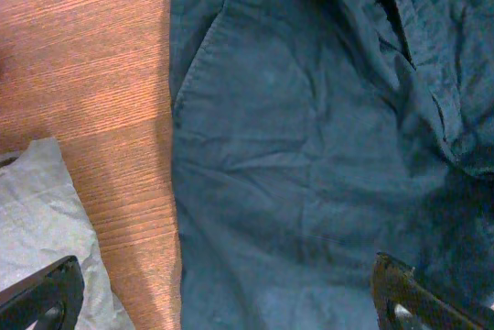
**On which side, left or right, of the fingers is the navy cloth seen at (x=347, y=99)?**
right

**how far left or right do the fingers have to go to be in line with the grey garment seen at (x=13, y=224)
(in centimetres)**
15.8 cm to the left

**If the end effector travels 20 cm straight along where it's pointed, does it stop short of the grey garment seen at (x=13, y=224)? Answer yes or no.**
no

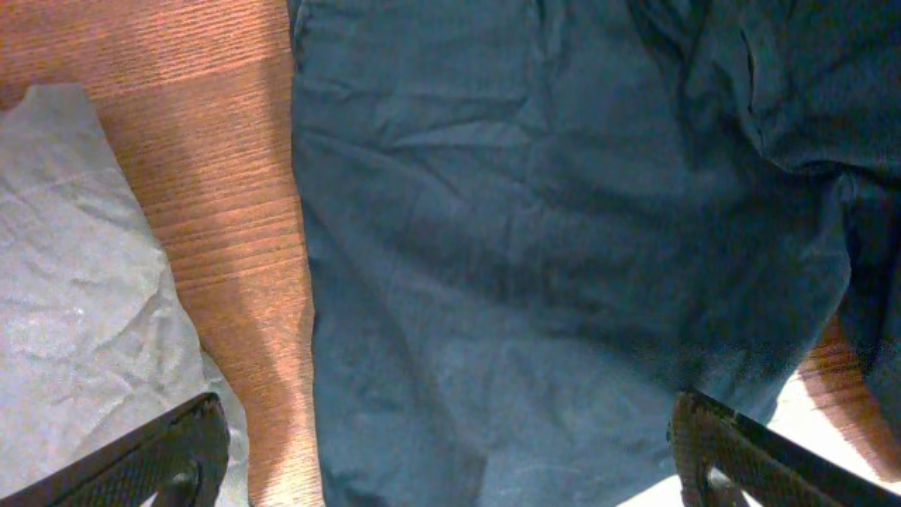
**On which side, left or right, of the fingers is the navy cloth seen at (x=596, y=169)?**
right

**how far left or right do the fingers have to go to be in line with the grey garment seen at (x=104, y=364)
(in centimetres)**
16.4 cm to the left

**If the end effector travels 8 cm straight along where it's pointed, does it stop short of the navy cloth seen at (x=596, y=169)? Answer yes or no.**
yes

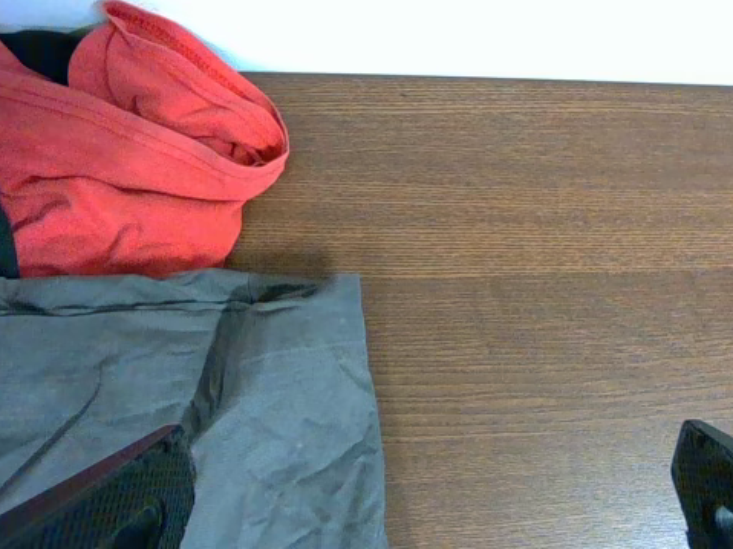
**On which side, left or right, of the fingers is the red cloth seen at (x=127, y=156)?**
left

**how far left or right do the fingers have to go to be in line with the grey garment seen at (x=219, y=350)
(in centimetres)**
12.2 cm to the left

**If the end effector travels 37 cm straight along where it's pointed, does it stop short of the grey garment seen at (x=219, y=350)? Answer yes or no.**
no

